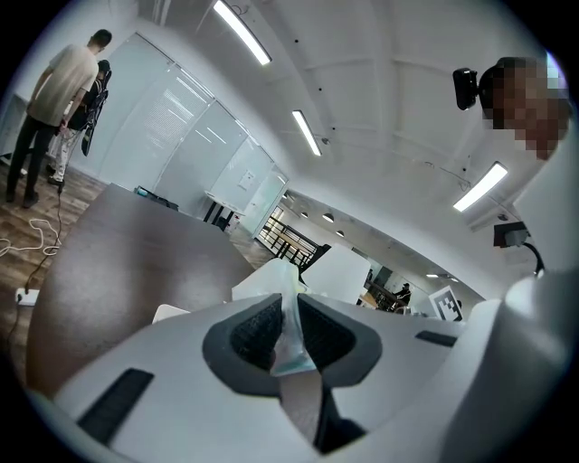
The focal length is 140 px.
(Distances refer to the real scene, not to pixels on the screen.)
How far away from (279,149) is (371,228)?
10.507ft

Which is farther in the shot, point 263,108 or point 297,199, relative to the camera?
point 297,199

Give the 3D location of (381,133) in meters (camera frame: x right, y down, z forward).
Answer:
(1.887, -1.961, 2.123)

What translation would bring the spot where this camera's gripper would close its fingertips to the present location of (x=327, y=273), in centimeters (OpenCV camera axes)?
(9.9, 6.8, 24.5)

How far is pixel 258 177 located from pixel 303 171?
167.2 centimetres

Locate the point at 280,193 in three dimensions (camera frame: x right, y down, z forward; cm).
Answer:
(-28.0, -116.9, 429.0)

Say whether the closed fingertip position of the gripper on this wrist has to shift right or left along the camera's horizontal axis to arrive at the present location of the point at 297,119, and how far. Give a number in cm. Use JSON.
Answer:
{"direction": "right", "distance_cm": 14.8}

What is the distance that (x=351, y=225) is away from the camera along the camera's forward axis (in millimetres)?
4808

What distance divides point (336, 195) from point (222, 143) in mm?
3095

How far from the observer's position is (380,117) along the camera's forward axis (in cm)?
181.0

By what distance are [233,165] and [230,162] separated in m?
0.109

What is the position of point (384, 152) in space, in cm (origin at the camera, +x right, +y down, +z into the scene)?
(215.2, -174.3, 247.4)

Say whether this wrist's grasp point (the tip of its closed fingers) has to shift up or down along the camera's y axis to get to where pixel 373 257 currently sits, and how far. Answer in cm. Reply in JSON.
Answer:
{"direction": "down", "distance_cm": 99.2}

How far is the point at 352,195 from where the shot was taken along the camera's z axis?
11.359 ft

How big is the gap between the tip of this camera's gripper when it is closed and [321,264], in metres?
0.295

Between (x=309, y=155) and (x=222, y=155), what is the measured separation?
2.784m

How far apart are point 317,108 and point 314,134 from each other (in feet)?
2.705

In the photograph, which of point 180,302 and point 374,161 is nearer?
point 180,302

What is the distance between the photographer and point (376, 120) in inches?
76.02

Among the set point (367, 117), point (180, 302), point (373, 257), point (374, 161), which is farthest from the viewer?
point (373, 257)

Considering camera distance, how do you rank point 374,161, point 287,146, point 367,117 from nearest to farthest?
point 367,117, point 374,161, point 287,146

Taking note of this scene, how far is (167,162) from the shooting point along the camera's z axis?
1.819 metres

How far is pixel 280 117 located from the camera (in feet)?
9.455

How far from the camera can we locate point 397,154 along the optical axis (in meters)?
2.195

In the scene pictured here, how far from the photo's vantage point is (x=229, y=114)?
2.120m

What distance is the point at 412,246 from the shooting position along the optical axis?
8.184 feet

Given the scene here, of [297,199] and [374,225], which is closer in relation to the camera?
[374,225]
